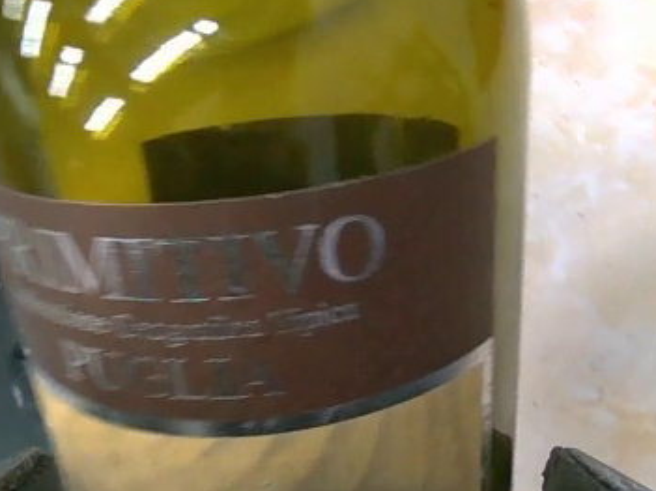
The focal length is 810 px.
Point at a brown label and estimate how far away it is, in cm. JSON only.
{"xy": [266, 312], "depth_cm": 8.6}
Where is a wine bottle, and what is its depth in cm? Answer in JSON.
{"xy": [243, 60], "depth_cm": 8.0}
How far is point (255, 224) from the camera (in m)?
0.081
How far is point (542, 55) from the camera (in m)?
0.319
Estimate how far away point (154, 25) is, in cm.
8.0
